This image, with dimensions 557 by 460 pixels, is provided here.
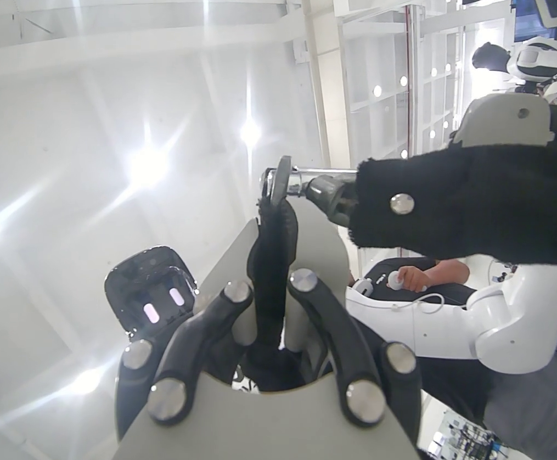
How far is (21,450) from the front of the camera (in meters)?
3.538

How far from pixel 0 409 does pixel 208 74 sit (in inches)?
234.64

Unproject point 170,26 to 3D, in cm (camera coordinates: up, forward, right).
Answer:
(297.9, 360.7, -157.4)

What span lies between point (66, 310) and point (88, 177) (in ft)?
6.710

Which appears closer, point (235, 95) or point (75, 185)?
point (75, 185)

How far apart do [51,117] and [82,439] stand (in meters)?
5.049

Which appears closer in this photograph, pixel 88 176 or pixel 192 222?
pixel 88 176

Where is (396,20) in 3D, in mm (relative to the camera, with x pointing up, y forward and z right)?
(4539, 5407, 2571)

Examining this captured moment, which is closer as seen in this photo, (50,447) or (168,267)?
(168,267)

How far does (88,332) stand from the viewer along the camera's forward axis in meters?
4.029

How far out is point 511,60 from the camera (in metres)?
1.555

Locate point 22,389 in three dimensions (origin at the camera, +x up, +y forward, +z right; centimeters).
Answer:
(-235.7, 350.3, -375.6)

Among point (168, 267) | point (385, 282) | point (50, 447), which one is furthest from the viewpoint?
point (50, 447)

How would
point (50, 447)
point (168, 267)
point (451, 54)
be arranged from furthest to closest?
point (451, 54)
point (50, 447)
point (168, 267)

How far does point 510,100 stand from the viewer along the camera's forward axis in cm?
13.1

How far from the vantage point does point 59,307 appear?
373.6 centimetres

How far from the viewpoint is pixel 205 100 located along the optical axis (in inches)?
165.11

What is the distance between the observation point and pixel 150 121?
12.555ft

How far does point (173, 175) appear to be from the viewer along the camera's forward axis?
4205mm

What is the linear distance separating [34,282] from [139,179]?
2.070m

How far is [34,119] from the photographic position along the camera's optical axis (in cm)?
306.6

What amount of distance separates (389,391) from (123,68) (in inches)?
182.37

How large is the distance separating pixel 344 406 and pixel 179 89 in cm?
472.4
